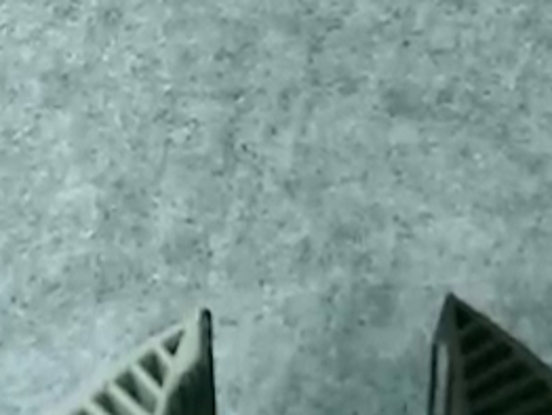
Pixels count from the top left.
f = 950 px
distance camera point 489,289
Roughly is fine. approximately 5in
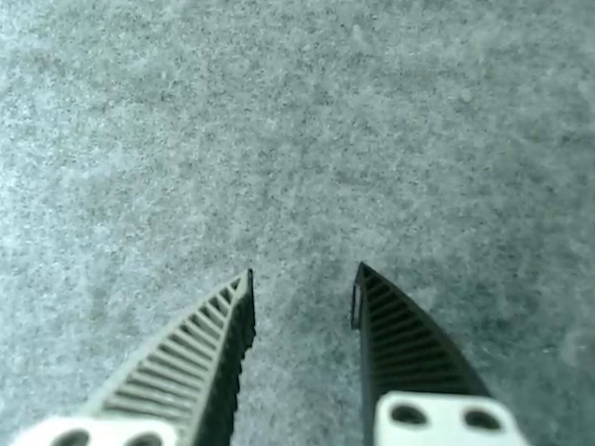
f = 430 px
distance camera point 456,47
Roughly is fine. approximately 6in
